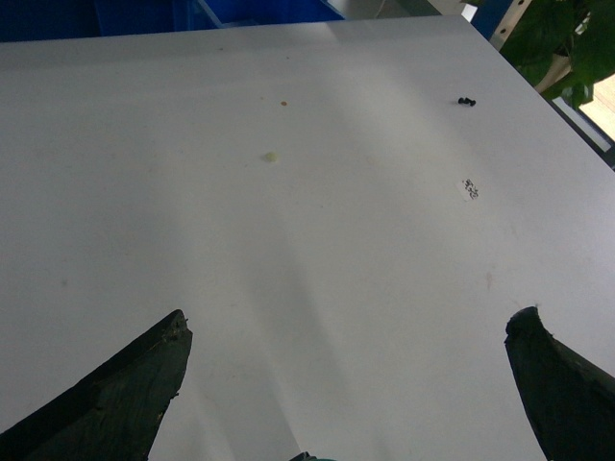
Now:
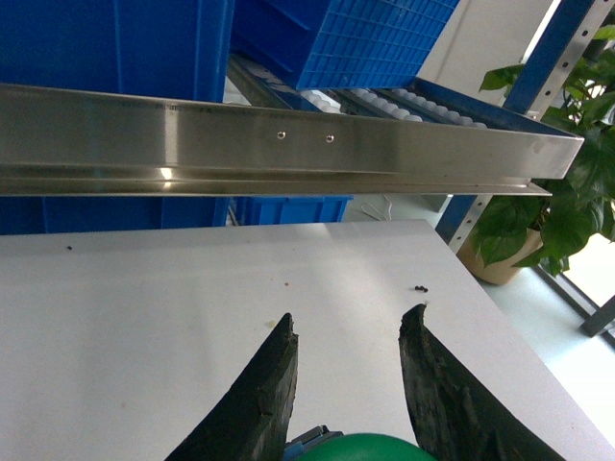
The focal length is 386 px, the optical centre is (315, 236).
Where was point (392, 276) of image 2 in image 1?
[426, 87]
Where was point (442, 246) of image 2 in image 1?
[487, 48]
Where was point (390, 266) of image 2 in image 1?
[422, 75]
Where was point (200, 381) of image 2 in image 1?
[177, 240]
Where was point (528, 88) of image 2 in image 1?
out of view
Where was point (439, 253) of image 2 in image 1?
[484, 57]
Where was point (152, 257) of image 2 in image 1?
[77, 76]
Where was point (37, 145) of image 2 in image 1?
out of view
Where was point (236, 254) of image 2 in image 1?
[206, 67]
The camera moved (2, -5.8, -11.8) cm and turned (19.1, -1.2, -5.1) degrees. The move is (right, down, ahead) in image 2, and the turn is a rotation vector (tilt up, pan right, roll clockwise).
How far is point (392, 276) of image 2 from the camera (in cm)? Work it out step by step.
In image 1: (426, 87)
Lens distortion: small
Without the rotation = (426, 87) rotated by (-19.1, 1.2, 5.1) degrees = (434, 232)
Shift in y = 232 - 276 = -44 px
Pixels from centre = 232 - 236 = -4 px
Depth = (focal length × move down - pixels from centre × move ahead) / shift = (386 × (-5.8) - (-4) × (-11.8)) / (-44) = (-2238.8 - 47.2) / (-44) = -2286 / (-44) = 52.0 cm
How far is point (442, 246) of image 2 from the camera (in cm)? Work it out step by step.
In image 1: (487, 48)
Lens distortion: small
Without the rotation = (487, 48) rotated by (-19.1, 1.2, 5.1) degrees = (490, 203)
Shift in x = 490 - 442 = 48 px
Pixels from centre = 490 - 315 = 175 px
Depth = (focal length × move right - pixels from centre × move ahead) / shift = (386 × 2 - 175 × (-11.8)) / 48 = (772 - (-2065)) / 48 = 2837 / 48 = 59.1 cm
